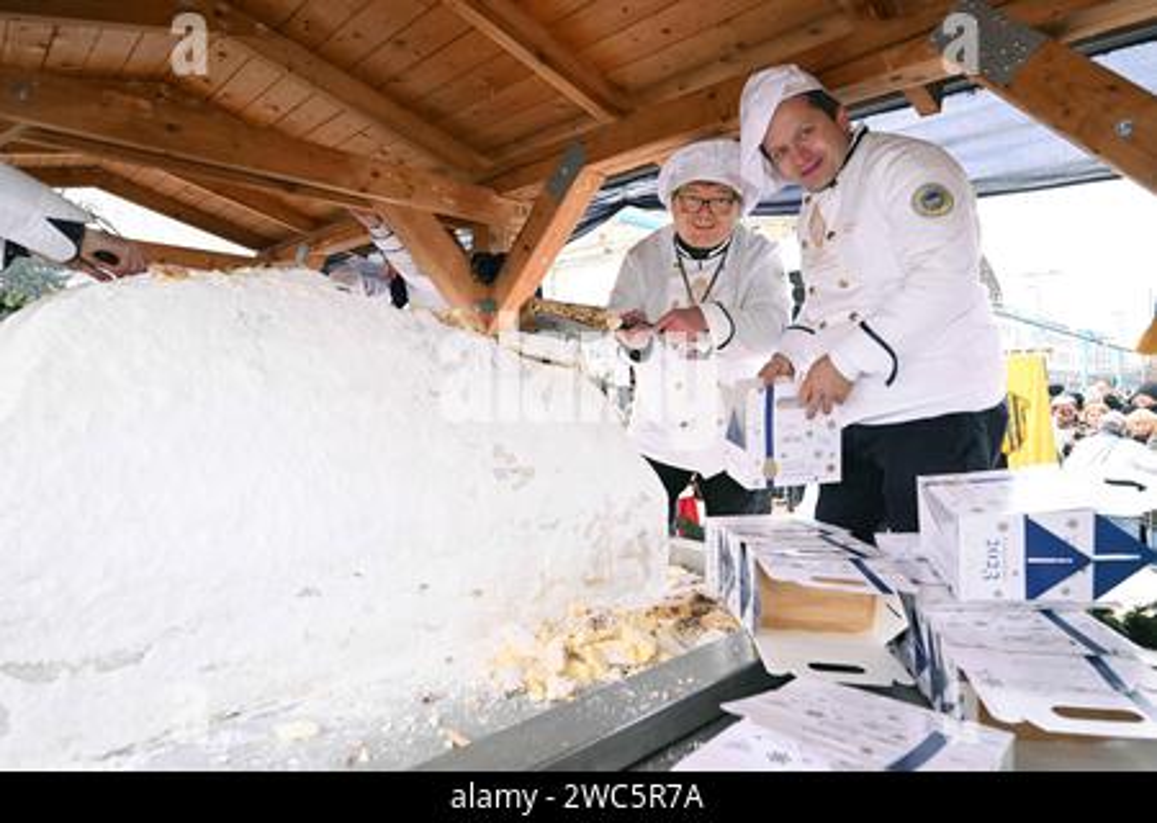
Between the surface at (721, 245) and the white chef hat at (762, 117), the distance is 42 cm.
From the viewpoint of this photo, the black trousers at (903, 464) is 184 cm away.
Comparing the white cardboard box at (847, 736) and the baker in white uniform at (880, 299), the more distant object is the baker in white uniform.
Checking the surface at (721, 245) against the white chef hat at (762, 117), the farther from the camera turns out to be the surface at (721, 245).
